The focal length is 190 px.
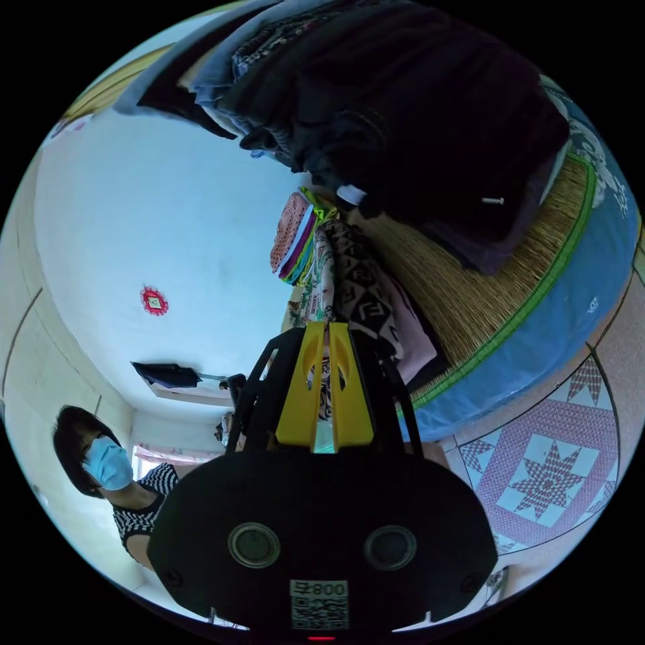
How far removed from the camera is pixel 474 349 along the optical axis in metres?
0.286

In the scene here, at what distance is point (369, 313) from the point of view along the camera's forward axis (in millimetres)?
346

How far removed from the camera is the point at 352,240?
51.6 centimetres

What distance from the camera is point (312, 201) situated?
2.668ft

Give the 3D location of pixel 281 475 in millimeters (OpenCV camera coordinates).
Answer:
(-12, 42, 44)

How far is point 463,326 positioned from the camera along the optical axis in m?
0.311

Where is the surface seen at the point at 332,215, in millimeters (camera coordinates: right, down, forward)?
(37, -546, 816)

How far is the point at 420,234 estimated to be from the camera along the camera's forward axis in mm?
435

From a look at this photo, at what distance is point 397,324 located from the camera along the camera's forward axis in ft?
1.244

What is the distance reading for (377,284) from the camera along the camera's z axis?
0.422 m

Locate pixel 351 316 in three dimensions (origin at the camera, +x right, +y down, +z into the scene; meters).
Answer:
(0.050, -0.023, 0.351)

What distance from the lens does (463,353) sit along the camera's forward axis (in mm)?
308
